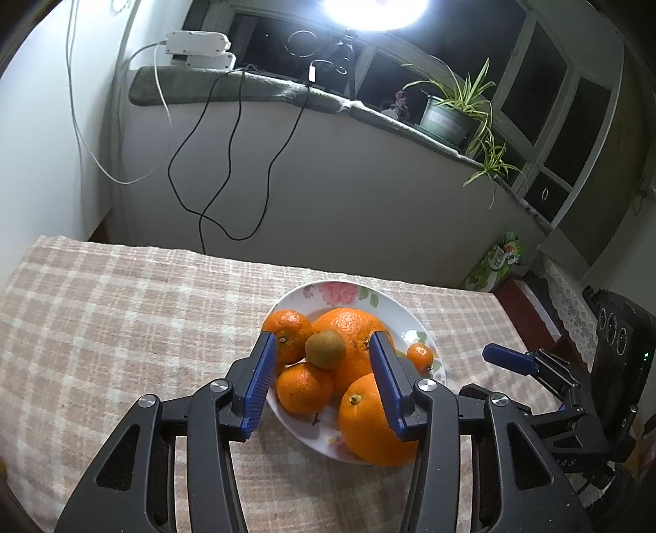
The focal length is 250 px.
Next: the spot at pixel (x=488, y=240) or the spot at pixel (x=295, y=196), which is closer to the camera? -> spot at pixel (x=295, y=196)
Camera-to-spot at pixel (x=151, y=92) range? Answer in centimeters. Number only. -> 28.2
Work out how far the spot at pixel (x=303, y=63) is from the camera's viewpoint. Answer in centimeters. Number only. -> 41.2
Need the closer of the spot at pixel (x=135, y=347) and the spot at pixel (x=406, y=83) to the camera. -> spot at pixel (x=135, y=347)
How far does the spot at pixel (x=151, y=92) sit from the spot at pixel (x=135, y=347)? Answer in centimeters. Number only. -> 43.1
